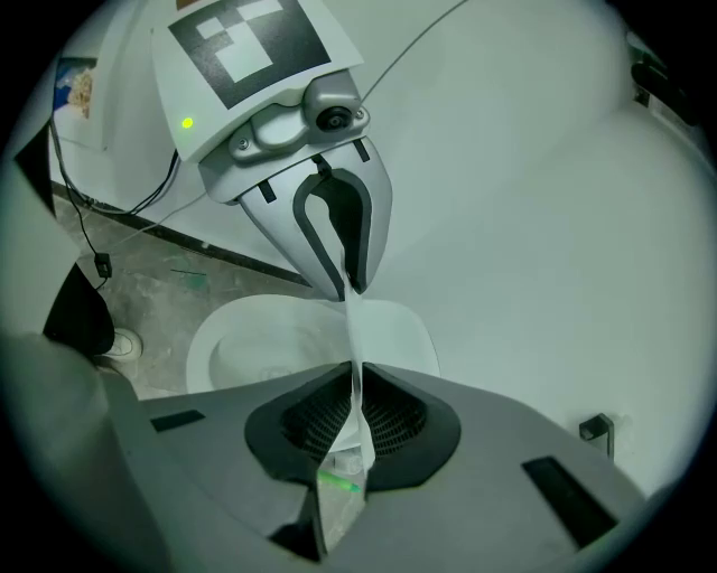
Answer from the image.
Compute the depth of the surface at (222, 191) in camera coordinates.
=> 2.7 inches.
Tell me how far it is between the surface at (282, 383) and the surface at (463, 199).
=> 34.6 inches.
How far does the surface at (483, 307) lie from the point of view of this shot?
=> 23.2 inches.
